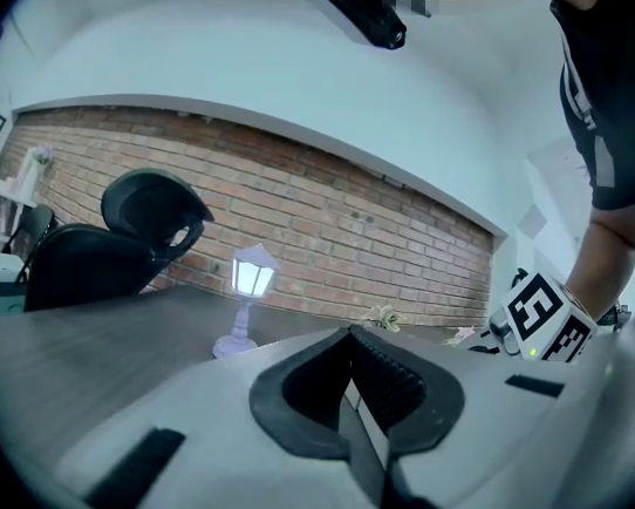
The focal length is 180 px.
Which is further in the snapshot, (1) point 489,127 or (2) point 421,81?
(1) point 489,127

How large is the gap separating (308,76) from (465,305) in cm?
149.9

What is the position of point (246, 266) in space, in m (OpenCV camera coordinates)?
(-0.103, 0.018, 0.253)

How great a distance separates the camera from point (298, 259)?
67.3 cm

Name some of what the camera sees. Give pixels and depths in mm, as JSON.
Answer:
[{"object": "brick wall", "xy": [348, 232], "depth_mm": 718}]

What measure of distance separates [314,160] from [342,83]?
426mm

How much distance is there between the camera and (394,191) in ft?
2.54

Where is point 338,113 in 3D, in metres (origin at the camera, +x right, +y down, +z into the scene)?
(0.070, -0.587, 0.604)

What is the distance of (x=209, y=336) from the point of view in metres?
0.31

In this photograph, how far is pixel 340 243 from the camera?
2.324 ft

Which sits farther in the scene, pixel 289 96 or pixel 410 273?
pixel 410 273

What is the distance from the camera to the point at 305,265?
67.6 centimetres

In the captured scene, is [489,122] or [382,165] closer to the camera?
[382,165]

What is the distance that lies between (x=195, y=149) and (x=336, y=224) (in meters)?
0.69

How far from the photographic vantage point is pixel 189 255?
1.958 ft

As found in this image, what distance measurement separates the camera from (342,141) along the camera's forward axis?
59.9 centimetres

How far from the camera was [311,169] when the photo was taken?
70.0 centimetres

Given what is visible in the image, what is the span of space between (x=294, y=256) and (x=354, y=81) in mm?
900
